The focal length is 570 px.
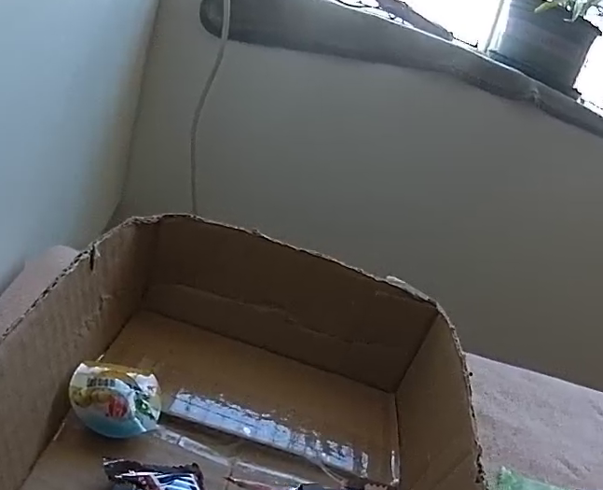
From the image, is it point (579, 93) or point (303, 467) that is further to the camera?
point (579, 93)

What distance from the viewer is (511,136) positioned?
730mm

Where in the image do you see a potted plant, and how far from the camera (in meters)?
(547, 28), 0.710 meters

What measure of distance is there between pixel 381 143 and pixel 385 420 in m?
0.489

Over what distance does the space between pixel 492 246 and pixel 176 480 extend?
0.683 m

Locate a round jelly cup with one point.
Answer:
[115,397]

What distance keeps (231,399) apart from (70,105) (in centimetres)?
26.2

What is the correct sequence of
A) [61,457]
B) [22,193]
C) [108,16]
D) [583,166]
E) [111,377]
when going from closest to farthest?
1. [61,457]
2. [111,377]
3. [22,193]
4. [108,16]
5. [583,166]

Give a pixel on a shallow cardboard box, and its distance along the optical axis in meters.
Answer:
(444, 386), 0.255 meters

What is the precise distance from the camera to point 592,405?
0.389m

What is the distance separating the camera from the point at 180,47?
661mm

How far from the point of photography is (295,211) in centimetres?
74.8

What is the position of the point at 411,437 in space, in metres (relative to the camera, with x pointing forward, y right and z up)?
(0.265, 0.056, -0.091)

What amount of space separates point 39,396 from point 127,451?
0.045 meters

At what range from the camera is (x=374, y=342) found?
308 millimetres

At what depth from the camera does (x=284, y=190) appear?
0.736 metres

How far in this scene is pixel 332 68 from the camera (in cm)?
68.6

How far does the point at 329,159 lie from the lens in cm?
72.6

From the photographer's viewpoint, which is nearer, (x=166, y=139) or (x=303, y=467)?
(x=303, y=467)

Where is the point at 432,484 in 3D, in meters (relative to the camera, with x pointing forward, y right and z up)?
(0.218, 0.057, -0.096)
